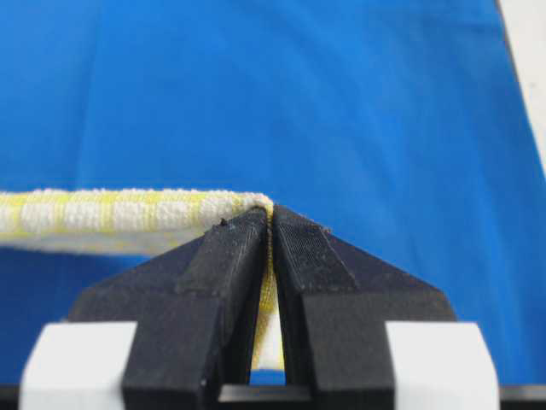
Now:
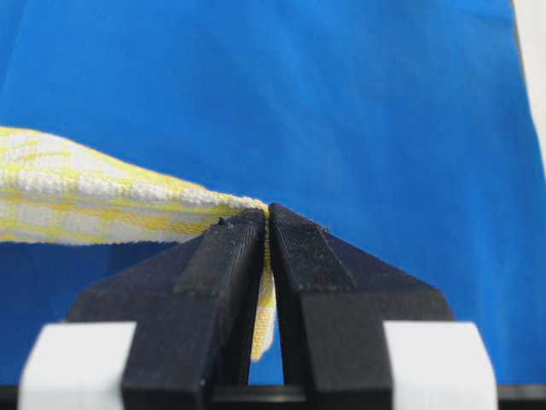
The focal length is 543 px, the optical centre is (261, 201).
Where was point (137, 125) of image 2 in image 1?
[215, 153]
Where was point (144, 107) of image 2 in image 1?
[219, 138]
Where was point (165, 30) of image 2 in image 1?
[229, 75]
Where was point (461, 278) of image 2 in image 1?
[496, 260]
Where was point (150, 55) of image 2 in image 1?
[219, 97]
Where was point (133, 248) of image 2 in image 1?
hidden
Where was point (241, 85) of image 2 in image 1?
[294, 113]
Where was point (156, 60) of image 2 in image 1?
[224, 100]
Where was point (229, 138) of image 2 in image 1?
[288, 158]
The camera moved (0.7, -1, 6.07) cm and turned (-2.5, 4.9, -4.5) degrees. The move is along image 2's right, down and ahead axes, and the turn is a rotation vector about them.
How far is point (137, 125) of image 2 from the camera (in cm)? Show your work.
In image 1: (215, 153)
Lens distortion: small
Corrected for the turn = (215, 153) rotated by (2.5, -4.9, 4.5) degrees = (172, 123)
Disparity in x = 172 − 137 = 35 px
Pixels from centre = 172 − 261 = -89 px
Depth = (focal length × move right − pixels from centre × move ahead) ÷ disparity = (543 × 0.7 − (-89) × 6.07) ÷ 35 = (380.1 − (-540.23)) ÷ 35 = 920.33 ÷ 35 = 26.3 cm
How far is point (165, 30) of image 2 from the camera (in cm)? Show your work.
In image 1: (229, 75)
Lens distortion: small
Corrected for the turn = (229, 75) rotated by (2.5, -4.9, 4.5) degrees = (193, 45)
Disparity in x = 193 − 165 = 28 px
Pixels from centre = 193 − 261 = -68 px
Depth = (focal length × move right − pixels from centre × move ahead) ÷ disparity = (543 × 0.7 − (-68) × 6.07) ÷ 28 = (380.1 − (-412.76)) ÷ 28 = 792.86 ÷ 28 = 28.3 cm
